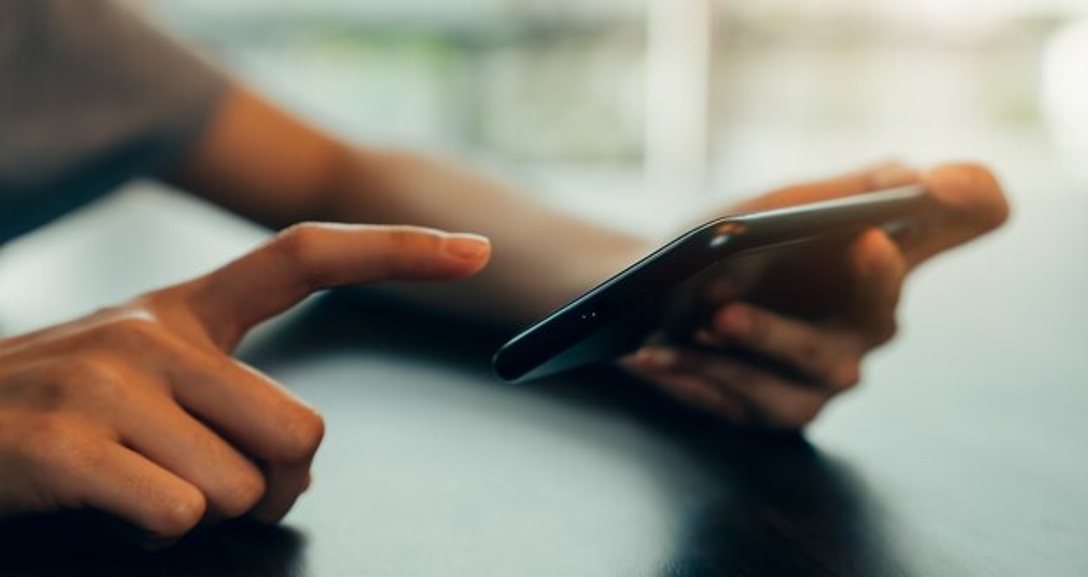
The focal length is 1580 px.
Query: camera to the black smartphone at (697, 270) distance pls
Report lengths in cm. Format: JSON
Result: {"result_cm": 43.2}
